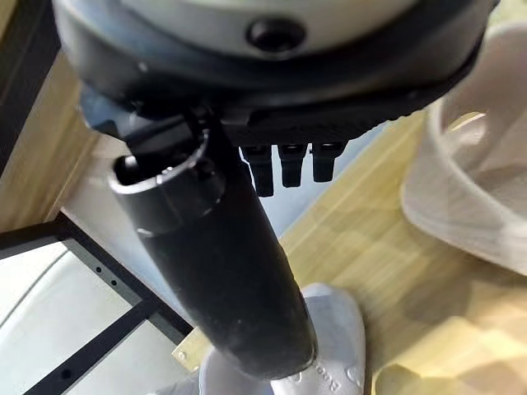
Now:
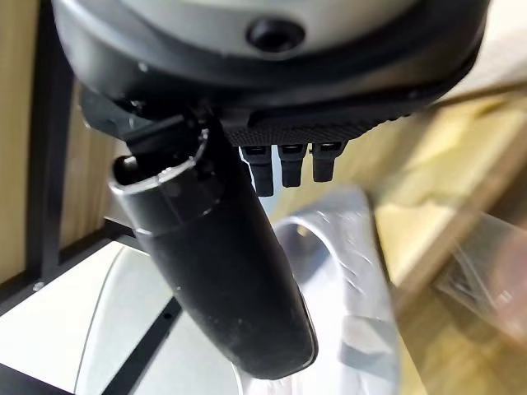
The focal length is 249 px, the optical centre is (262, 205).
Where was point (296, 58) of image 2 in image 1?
on the gripper
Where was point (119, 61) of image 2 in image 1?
on the gripper
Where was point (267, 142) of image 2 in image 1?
on the gripper
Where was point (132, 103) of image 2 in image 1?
on the gripper
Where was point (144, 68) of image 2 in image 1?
on the gripper
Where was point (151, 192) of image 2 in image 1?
on the gripper
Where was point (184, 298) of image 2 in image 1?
on the gripper
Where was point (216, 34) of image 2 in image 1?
on the gripper
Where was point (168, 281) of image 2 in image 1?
on the gripper
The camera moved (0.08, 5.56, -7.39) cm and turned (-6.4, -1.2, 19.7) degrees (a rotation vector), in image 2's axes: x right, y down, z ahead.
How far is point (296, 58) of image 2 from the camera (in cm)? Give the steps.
Match in image 1: it moves with the camera, so can't triangulate
Estimated depth ≈ 4.5 cm
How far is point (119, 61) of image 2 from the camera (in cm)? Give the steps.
Match in image 1: it moves with the camera, so can't triangulate
Estimated depth ≈ 4.5 cm
